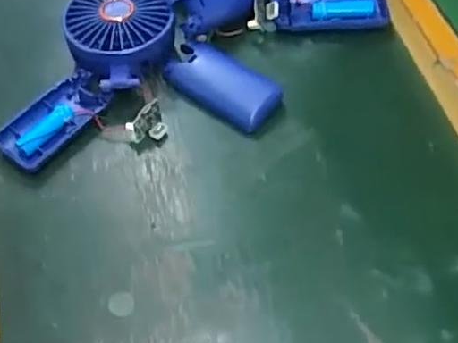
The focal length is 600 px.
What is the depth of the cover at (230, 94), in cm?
47.0
